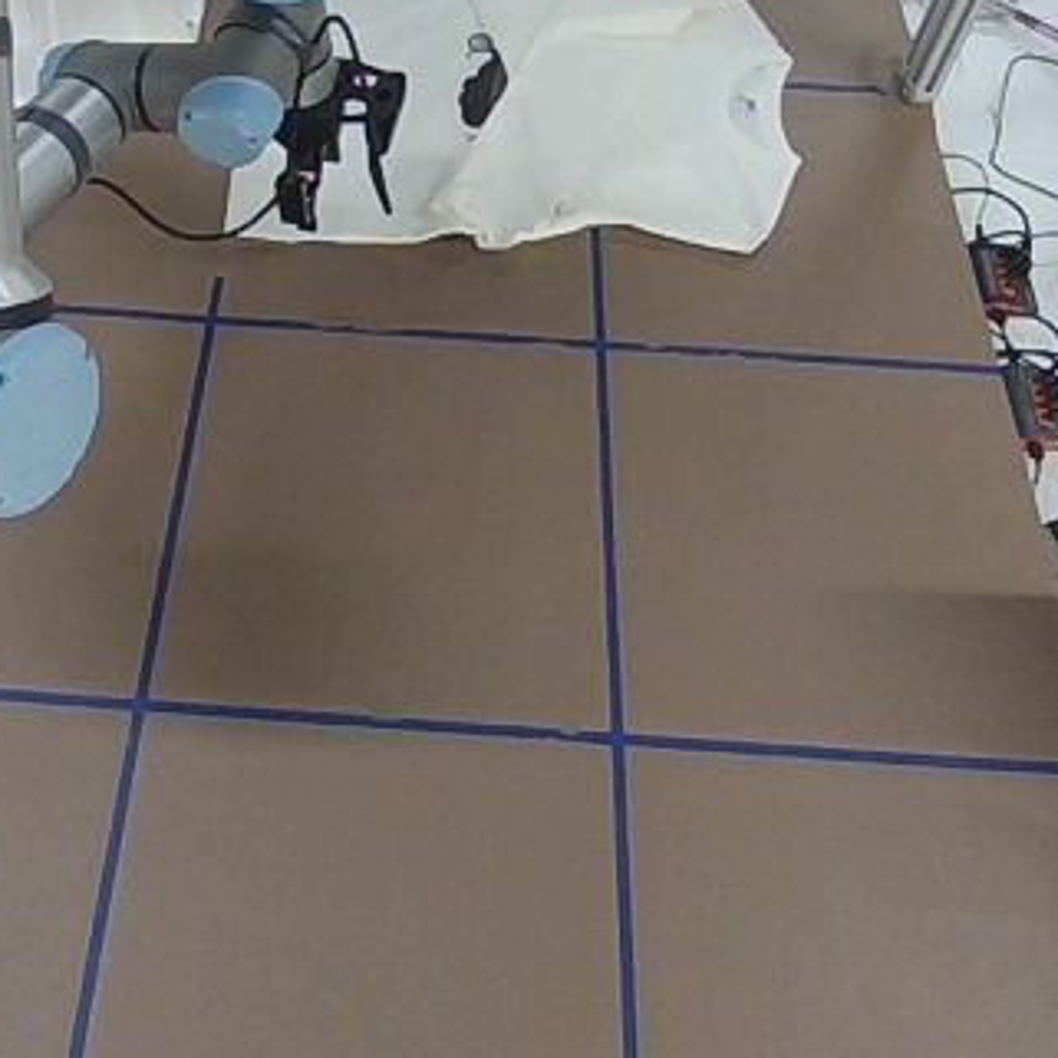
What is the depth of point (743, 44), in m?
1.50
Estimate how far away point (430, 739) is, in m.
1.00
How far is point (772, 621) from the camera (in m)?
1.06
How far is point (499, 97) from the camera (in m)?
1.42
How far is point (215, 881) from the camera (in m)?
0.94
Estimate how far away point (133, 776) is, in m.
0.99
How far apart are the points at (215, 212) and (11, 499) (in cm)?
69.0
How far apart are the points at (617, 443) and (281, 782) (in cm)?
44.5
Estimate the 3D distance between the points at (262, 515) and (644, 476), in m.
0.36
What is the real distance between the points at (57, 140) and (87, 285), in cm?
34.8
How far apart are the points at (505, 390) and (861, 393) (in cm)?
35.0
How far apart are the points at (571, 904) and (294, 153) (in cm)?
69.5
